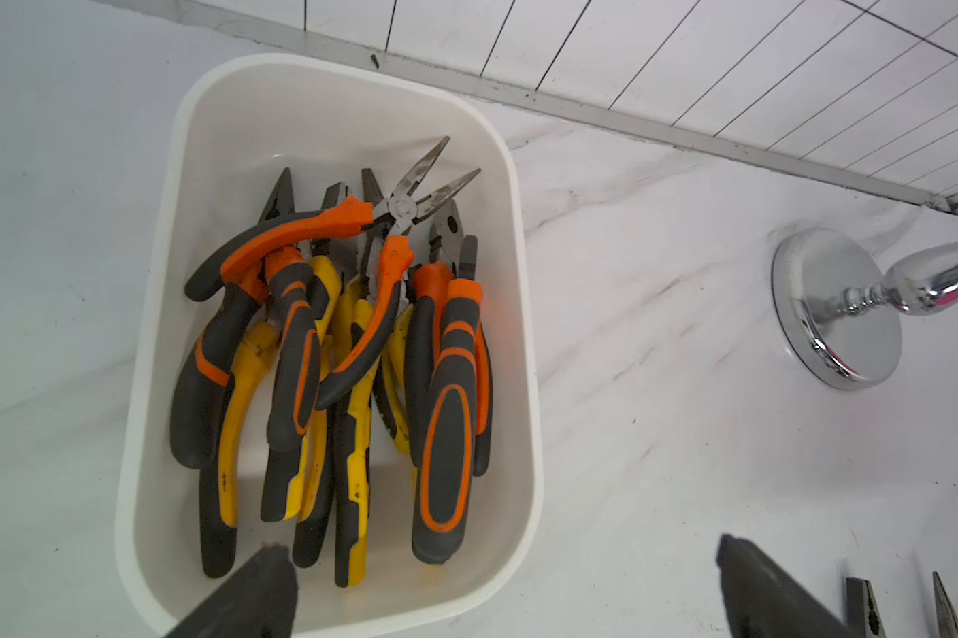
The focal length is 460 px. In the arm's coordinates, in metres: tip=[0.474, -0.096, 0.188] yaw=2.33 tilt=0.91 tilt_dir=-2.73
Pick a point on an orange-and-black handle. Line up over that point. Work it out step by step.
Orange-and-black handle: at (206, 371)
Spot straight below the gripper: (364, 515)
Error right in the picture: about -0.079 m
Error up in the picture: about 0.057 m
Picture right, in the arm's axes = (cos(yaw), sin(yaw)) = (cos(2.33), sin(2.33)) = (-0.688, 0.725)
Picture up, in the arm's axes = (-sin(yaw), cos(yaw)) = (-0.725, -0.688)
Move = error right * picture right + error up * picture up = -0.079 * (-0.688, 0.725) + 0.057 * (-0.725, -0.688) = (0.013, -0.096) m
Goal = tip + move = (0.474, -0.096) + (0.013, -0.096) = (0.487, -0.192) m
Length of the move = sqrt(0.013^2 + (-0.096)^2) = 0.097 m
Lined up already (within 0.02 m)? 0.097 >= 0.02, so no
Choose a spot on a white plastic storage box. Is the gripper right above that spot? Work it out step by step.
White plastic storage box: at (324, 119)
Spot straight below the gripper: (364, 515)
Error right in the picture: about -0.047 m
Error up in the picture: about 0.199 m
Picture right, in the arm's axes = (cos(yaw), sin(yaw)) = (cos(2.33), sin(2.33)) = (-0.688, 0.725)
Picture up, in the arm's axes = (-sin(yaw), cos(yaw)) = (-0.725, -0.688)
Move = error right * picture right + error up * picture up = -0.047 * (-0.688, 0.725) + 0.199 * (-0.725, -0.688) = (-0.112, -0.171) m
Goal = tip + move = (0.474, -0.096) + (-0.112, -0.171) = (0.362, -0.267) m
Length of the move = sqrt((-0.112)^2 + (-0.171)^2) = 0.204 m
Lined up (within 0.02 m)? 0.204 >= 0.02, so no
